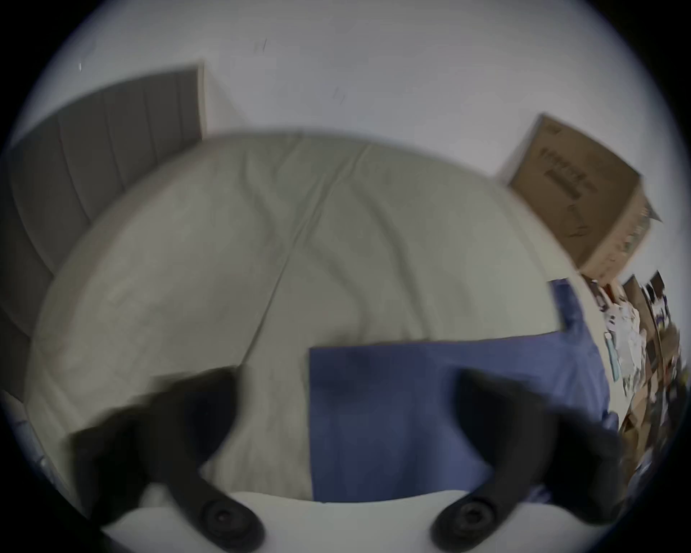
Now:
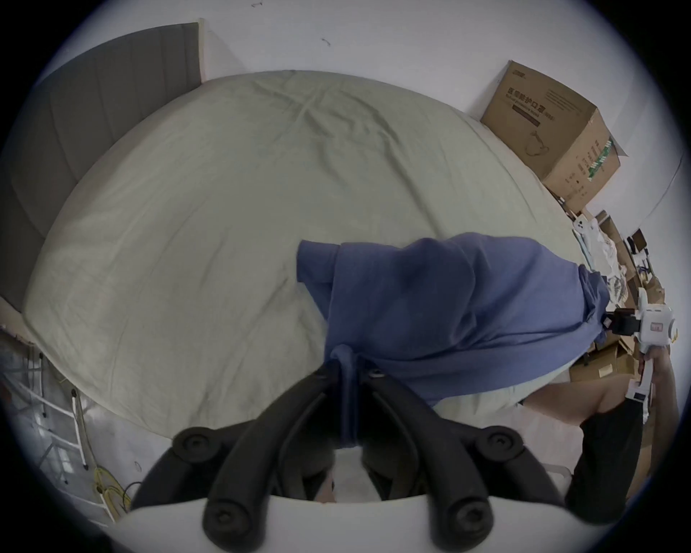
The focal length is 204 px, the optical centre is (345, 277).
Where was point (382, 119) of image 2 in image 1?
[409, 269]
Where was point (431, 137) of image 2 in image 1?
[479, 292]
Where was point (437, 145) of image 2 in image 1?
[487, 316]
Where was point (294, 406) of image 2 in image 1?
on the gripper
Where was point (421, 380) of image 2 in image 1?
out of view
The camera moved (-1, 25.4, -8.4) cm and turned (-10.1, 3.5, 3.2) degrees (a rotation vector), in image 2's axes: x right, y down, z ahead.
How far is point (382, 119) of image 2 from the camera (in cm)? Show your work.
In image 1: (409, 269)
Lens distortion: too large to triangulate
Depth ≈ 32.0 cm
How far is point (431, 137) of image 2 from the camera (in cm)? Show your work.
In image 1: (479, 292)
Lens distortion: too large to triangulate
Depth ≈ 33.1 cm
